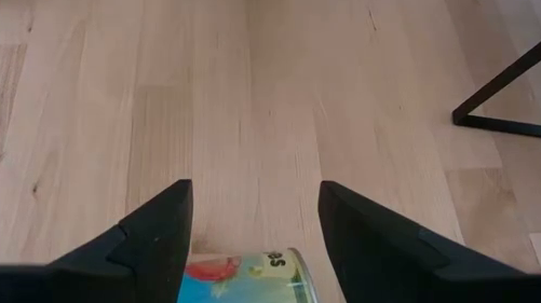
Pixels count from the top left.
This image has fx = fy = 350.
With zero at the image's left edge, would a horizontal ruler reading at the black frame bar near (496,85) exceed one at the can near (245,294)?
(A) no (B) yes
B
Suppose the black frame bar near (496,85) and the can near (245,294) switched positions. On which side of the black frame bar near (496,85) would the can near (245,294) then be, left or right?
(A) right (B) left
A
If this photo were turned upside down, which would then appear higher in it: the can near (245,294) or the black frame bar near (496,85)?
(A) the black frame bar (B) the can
B
